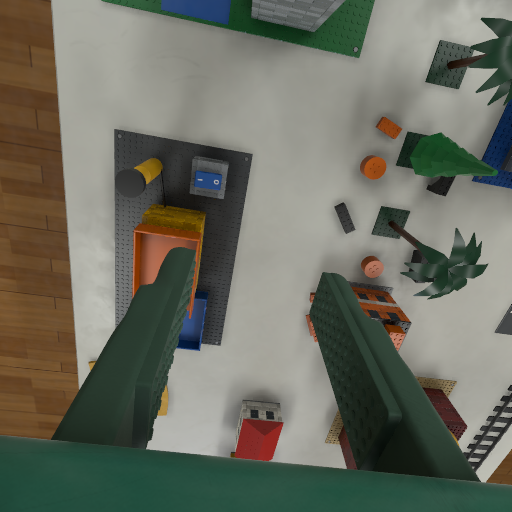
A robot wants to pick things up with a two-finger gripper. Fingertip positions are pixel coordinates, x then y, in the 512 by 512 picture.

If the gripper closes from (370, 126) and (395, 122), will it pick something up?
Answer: No

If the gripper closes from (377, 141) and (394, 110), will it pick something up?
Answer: Yes

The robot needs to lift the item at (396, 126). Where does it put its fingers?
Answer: [[379, 140], [394, 113]]

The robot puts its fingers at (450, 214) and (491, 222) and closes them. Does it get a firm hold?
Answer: No

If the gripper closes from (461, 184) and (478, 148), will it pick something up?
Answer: Yes

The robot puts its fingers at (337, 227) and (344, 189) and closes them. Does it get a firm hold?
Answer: No

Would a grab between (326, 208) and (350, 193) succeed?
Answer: No

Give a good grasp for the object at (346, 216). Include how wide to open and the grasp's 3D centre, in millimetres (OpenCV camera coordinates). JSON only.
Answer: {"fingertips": [[332, 223], [357, 212]], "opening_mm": 41, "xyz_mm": [140, -59, 503]}

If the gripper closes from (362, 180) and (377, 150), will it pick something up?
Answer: Yes

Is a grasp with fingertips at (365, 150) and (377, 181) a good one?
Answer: Yes

